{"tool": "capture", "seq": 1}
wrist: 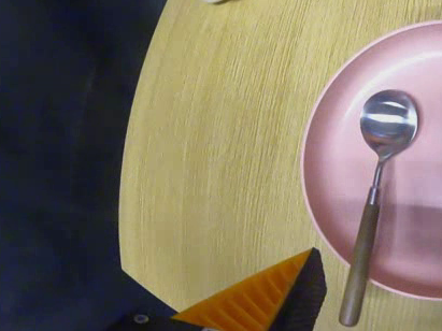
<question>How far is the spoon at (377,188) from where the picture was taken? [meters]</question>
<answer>0.223 metres.</answer>
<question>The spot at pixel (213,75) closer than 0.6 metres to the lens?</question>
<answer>Yes.</answer>
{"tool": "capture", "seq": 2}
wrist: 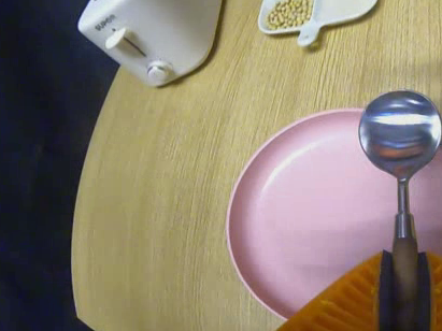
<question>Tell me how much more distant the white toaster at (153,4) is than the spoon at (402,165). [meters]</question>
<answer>0.229 metres.</answer>
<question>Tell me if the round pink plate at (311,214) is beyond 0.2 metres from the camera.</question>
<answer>Yes.</answer>
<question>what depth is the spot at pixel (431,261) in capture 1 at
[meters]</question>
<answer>0.204 metres.</answer>
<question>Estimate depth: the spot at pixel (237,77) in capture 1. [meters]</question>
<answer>0.376 metres.</answer>
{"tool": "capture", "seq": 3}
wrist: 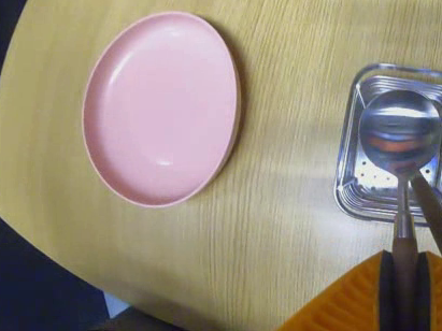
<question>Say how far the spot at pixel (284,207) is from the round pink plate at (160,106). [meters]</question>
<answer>0.174 metres.</answer>
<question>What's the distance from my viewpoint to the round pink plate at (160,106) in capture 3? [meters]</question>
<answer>0.375 metres.</answer>
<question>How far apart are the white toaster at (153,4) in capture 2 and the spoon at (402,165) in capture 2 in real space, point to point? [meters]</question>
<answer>0.355 metres.</answer>
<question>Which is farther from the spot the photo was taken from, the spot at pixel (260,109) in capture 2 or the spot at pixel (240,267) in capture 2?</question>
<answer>The spot at pixel (260,109) in capture 2.</answer>
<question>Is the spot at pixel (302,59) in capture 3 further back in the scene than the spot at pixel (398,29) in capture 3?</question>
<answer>Yes.</answer>
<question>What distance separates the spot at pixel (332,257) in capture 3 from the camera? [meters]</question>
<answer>0.303 metres.</answer>
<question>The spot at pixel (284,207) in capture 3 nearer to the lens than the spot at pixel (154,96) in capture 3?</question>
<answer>Yes.</answer>
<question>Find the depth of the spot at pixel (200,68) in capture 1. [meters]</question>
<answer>0.430 metres.</answer>
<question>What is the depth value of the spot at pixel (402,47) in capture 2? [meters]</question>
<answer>0.292 metres.</answer>
